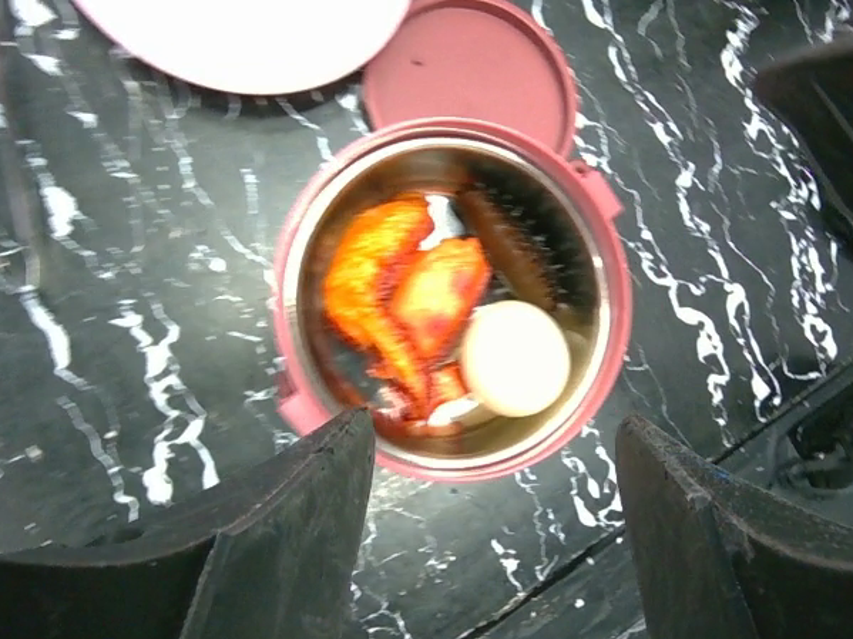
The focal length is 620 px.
Q: If a cord tied at the lens exactly reached the maroon disc lid near (469, 64), would it be too short for the egg near (514, 356)?
A: No.
Q: For a person standing where the camera is and facing the same way, which hand, right or left, is farther from the pink plate near (258, 46)?
A: Right.
Q: To hold on to the pink plate near (258, 46) for as long as possible while panning, which way should the camera go, right or left?
A: Left.
Q: Suppose the egg near (514, 356) and the maroon disc lid near (469, 64) traded spots. Would the egg near (514, 356) then be nearer the camera than the maroon disc lid near (469, 64)?
A: No.
